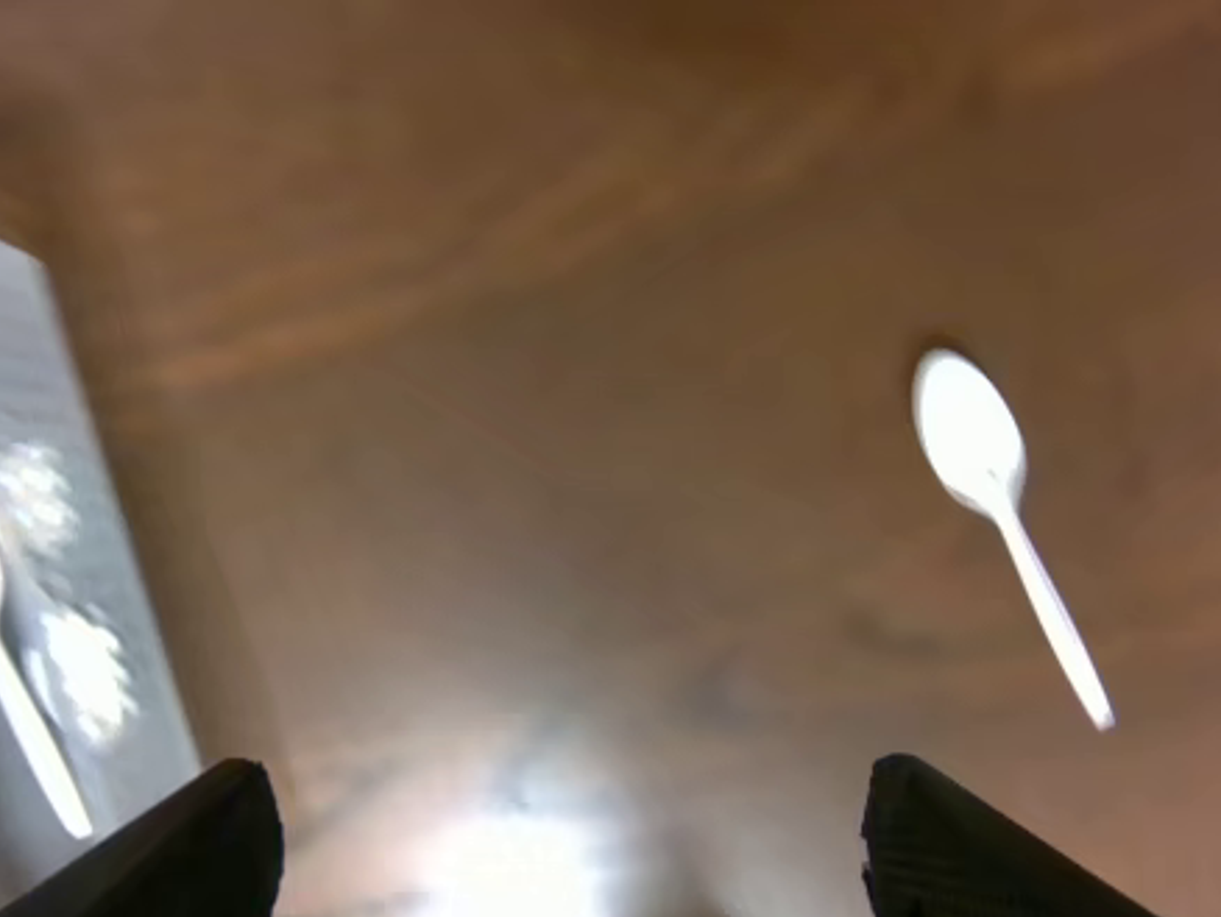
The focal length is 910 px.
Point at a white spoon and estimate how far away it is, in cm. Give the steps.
Position in the image: (968, 433)
Opposite edges: (928, 353), (1114, 724)
Size in pixels = √((1114 - 928)² + (724 - 353)²) = 415 px
Real size ≈ 17.8 cm
Distance from the camera = focal length × real size / size in pixels = 910 × 17.8 / 415 = 39.0 cm
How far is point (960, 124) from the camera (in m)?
0.38
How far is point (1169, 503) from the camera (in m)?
0.38
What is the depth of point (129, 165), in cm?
39.7
